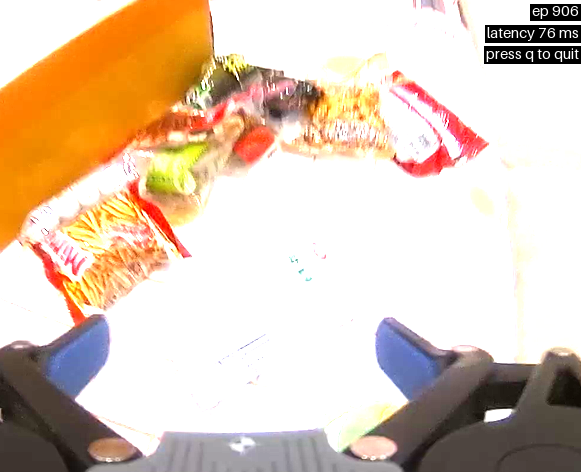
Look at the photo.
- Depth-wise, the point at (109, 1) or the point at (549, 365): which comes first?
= point at (549, 365)
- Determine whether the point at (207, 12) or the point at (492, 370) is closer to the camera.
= point at (492, 370)
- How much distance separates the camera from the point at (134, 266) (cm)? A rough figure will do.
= 27
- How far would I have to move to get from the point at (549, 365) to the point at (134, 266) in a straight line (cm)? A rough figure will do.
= 25
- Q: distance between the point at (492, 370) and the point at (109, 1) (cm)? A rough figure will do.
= 49
